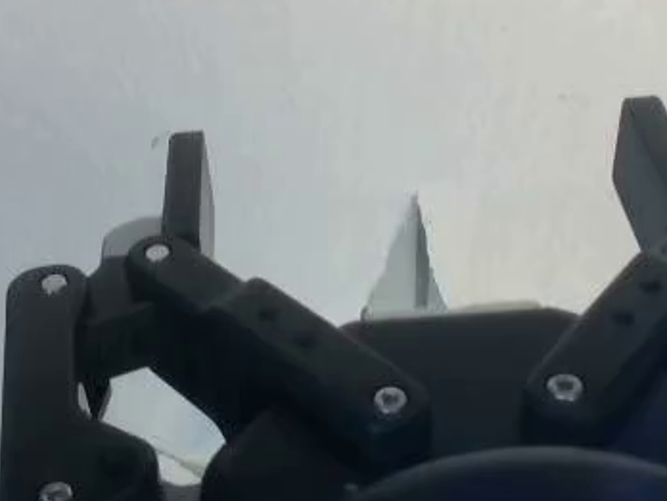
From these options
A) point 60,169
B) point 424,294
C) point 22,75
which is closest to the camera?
point 22,75

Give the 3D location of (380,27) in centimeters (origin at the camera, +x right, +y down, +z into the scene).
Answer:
(2.4, -11.7, 62.1)

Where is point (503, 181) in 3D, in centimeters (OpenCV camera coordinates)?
(10.0, -4.0, 69.7)

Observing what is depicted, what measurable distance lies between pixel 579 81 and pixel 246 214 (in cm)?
20.7

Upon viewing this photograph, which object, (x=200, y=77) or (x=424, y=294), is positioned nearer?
(x=200, y=77)

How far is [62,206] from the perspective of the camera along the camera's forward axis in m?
0.695

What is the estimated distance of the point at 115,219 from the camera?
0.704m

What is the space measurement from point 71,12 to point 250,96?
106 mm

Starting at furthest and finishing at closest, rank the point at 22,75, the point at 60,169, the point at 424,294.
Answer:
1. the point at 424,294
2. the point at 60,169
3. the point at 22,75

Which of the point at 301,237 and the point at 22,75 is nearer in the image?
the point at 22,75

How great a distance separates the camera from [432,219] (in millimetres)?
715

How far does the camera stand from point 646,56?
642 millimetres

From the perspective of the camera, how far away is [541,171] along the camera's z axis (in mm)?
694

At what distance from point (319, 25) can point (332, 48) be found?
16 millimetres

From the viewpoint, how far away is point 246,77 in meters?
0.638

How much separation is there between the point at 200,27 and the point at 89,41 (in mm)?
60

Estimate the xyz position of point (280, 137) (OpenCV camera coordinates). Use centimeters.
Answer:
(-3.0, -6.4, 66.6)

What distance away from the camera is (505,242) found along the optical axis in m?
0.732

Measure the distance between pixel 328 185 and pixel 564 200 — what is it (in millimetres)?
142

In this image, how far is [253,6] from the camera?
609 millimetres

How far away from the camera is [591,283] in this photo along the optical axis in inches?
29.92

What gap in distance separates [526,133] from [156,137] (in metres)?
0.210
